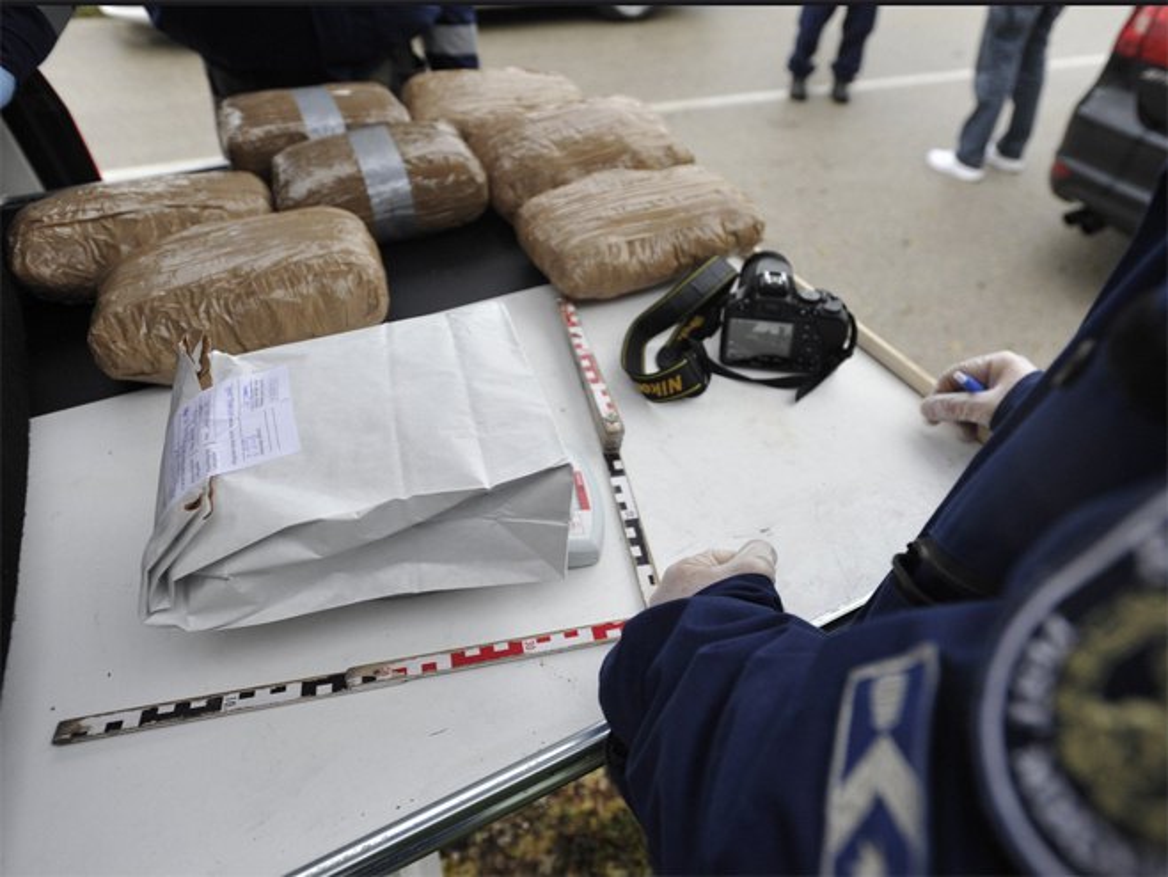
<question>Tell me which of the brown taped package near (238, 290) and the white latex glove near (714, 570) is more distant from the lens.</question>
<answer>brown taped package</answer>
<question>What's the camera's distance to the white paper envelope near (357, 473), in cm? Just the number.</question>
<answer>63</answer>
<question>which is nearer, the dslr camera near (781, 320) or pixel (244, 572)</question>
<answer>pixel (244, 572)</answer>
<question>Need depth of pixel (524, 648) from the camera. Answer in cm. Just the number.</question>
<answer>66</answer>
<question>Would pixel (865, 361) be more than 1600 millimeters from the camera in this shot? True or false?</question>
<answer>false</answer>
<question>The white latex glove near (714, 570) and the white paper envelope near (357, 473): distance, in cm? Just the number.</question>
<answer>25</answer>
